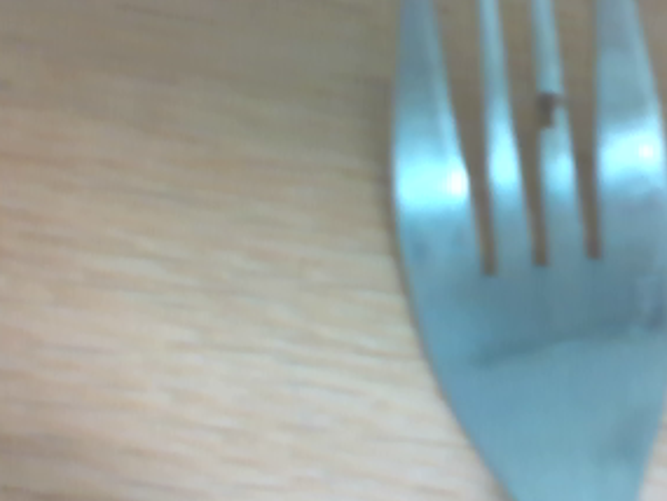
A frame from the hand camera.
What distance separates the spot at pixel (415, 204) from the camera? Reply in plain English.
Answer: Roughly 15.0 cm.
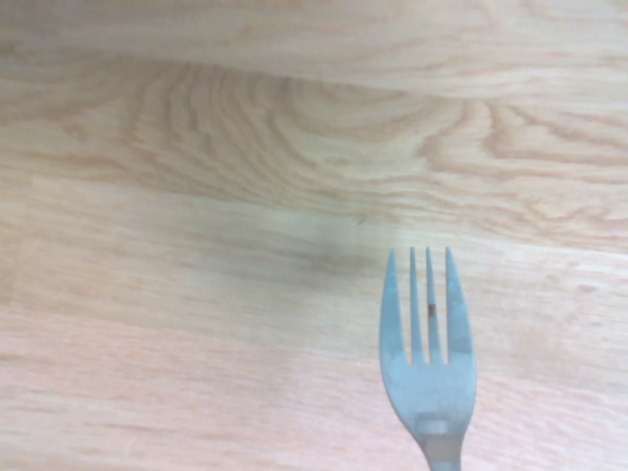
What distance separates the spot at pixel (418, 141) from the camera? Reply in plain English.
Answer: Roughly 22.7 cm.
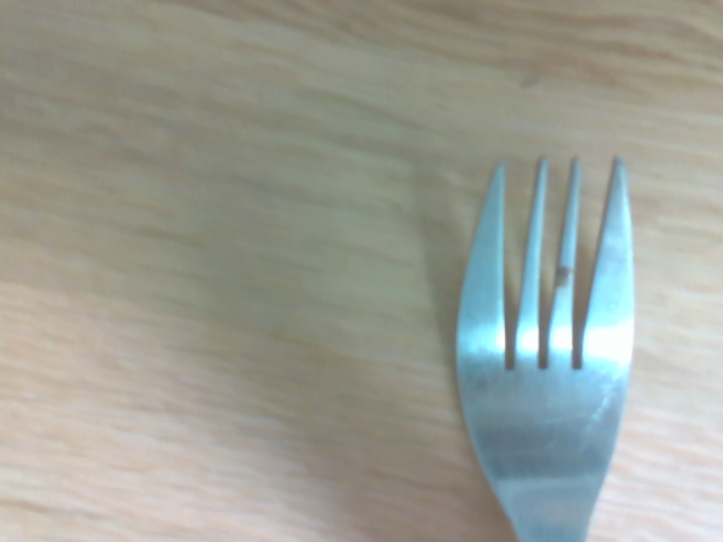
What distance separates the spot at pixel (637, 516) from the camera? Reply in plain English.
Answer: Roughly 14.9 cm.
